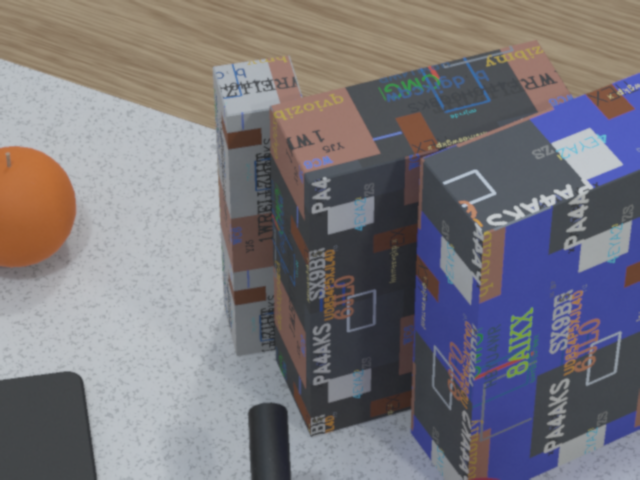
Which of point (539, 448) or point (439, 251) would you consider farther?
point (539, 448)

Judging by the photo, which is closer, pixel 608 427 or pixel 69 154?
pixel 608 427

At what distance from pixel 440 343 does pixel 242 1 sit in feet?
4.594

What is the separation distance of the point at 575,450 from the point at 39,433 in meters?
0.305

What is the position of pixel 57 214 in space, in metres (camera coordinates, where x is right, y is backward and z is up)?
(-0.156, -1.474, 0.015)

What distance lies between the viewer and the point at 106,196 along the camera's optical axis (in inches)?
61.07

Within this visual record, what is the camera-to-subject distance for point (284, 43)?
2635 millimetres

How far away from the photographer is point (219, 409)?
1431 mm

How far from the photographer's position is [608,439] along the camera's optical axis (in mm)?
1408

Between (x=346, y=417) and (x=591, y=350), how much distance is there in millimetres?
157

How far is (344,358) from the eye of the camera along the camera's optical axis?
1.376 metres

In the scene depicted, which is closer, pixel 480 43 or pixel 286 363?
pixel 286 363

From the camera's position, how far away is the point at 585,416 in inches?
54.32

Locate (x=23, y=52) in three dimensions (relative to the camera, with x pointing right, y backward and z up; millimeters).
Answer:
(-315, -2626, 199)

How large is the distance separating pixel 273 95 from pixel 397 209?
3.66 inches

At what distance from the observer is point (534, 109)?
4.276ft

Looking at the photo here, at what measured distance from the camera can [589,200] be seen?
1.246 meters
